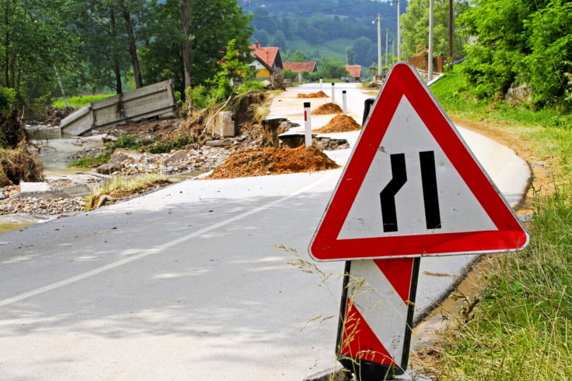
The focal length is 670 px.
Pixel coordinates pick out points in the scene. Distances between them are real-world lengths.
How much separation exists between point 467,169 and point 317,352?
160 cm

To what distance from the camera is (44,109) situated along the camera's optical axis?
5083cm

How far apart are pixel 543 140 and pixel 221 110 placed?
14.3 meters

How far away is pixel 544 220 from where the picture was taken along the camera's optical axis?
5.95 metres

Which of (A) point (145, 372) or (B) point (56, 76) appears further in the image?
(B) point (56, 76)

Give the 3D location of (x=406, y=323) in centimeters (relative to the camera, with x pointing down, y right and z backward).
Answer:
(61, 56, -310)

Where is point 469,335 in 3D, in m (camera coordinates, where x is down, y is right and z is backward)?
(0.76, 0.97, -3.55)

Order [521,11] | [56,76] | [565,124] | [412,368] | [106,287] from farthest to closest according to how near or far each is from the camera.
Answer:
[56,76], [521,11], [565,124], [106,287], [412,368]

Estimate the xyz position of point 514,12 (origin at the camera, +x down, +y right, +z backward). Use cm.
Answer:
(-603, 773, -2268)

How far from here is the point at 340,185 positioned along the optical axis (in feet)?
9.88

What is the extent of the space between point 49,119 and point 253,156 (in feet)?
135

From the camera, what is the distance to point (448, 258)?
20.3 feet

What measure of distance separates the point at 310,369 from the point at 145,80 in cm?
4939

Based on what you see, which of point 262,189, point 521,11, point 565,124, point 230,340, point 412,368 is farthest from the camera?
point 521,11

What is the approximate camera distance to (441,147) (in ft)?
9.69

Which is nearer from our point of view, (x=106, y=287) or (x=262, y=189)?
(x=106, y=287)

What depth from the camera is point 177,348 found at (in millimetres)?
4111

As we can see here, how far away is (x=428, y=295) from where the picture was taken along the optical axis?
5009mm

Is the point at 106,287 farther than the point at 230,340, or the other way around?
the point at 106,287

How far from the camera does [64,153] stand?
1168 inches

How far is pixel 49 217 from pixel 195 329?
24.4 feet

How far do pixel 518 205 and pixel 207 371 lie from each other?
555 centimetres

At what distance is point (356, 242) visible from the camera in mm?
3014
